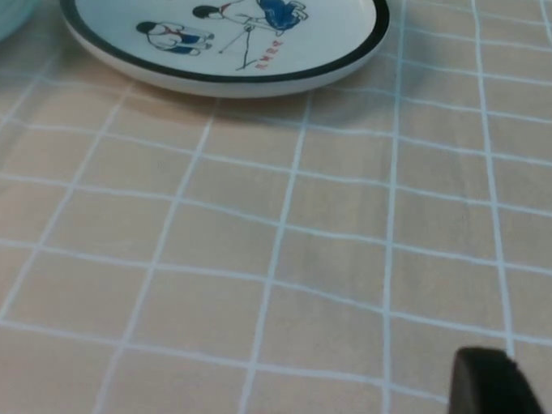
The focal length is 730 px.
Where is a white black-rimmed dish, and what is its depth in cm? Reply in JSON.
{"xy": [222, 14], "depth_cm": 46.2}
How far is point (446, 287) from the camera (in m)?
0.31
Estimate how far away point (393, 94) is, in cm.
41.9
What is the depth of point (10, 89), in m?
0.39
